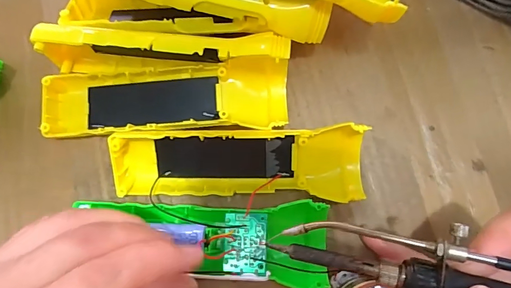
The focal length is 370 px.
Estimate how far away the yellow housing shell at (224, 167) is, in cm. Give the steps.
Edge pixels: (111, 161), (360, 161)
Physical size ≈ 16.4 cm
Apparent size = 360 - 111 = 249 px
Depth = focal length · physical size / apparent size = 370 · 16.4 / 249 = 24.4 cm
